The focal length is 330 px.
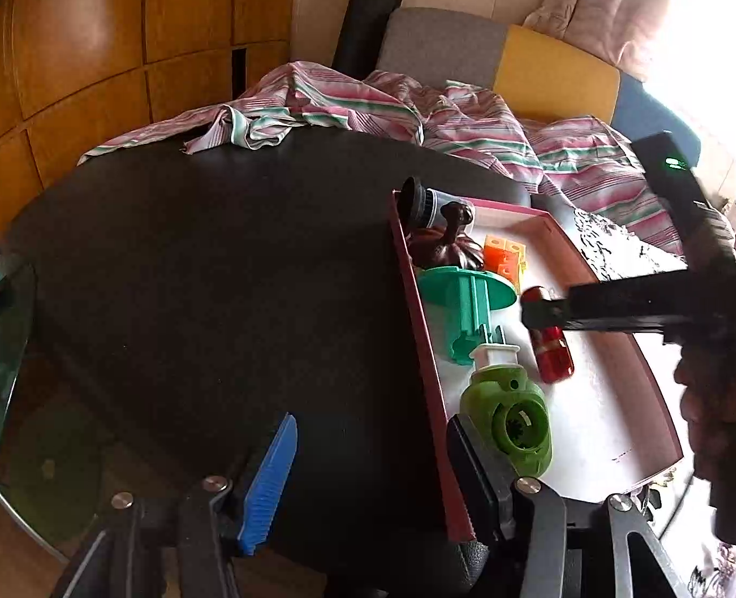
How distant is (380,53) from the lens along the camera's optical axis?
2.854 ft

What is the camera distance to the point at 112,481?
13.4 centimetres

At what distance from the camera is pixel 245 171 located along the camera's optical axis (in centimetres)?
40.5

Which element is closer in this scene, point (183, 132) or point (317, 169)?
point (317, 169)

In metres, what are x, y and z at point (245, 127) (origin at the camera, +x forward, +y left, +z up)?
(0.467, 0.198, 0.286)

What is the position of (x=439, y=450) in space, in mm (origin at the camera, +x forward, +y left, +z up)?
(162, -39, -81)

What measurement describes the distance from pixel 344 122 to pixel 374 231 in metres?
0.344

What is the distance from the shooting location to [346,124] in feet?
1.798

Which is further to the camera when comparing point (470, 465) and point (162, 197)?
point (162, 197)

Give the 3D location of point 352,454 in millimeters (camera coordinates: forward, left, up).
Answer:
(173, 9, -88)

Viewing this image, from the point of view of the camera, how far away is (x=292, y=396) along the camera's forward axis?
0.194 m

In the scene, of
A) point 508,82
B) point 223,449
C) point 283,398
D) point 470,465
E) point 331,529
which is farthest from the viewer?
point 508,82

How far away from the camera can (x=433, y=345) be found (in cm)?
22.4

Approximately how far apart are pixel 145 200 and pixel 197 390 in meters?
0.309

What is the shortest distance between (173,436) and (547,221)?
0.405 meters

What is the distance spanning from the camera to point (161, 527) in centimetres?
5.5

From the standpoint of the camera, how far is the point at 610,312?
11.7cm

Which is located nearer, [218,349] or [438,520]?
[438,520]

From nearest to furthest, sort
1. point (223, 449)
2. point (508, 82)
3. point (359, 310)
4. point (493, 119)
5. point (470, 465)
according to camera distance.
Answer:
point (470, 465)
point (223, 449)
point (359, 310)
point (493, 119)
point (508, 82)

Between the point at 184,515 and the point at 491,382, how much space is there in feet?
0.482

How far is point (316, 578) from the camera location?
0.396 feet

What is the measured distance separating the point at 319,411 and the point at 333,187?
28.0cm

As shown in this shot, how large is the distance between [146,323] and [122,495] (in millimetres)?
196
